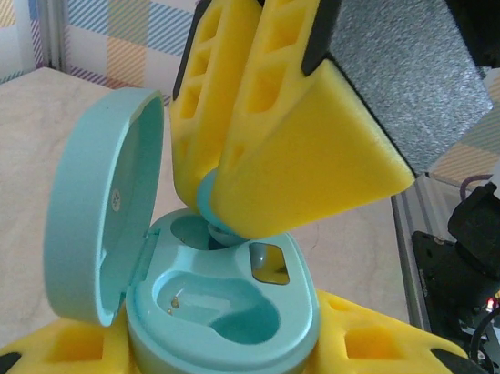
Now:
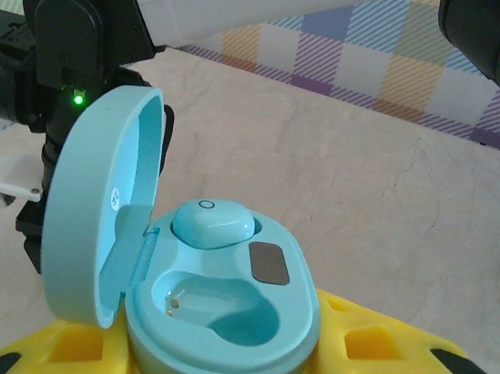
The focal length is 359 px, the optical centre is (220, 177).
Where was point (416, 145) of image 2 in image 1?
hidden
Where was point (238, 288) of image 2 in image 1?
moved
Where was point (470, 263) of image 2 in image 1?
[347, 278]
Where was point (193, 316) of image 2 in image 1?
moved
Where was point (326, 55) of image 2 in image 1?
hidden
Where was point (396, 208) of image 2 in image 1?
hidden
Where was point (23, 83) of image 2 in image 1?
out of view
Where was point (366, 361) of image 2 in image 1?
on the gripper
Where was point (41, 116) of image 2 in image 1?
moved
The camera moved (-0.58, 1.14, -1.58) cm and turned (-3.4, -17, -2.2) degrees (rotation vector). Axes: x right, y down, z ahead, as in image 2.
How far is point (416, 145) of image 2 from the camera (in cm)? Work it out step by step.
Same point in image 1: hidden, so can't triangulate
Depth ≈ 55.5 cm
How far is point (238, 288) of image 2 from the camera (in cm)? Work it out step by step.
Same point in image 1: it moved, so can't triangulate
Depth ≈ 7.5 cm
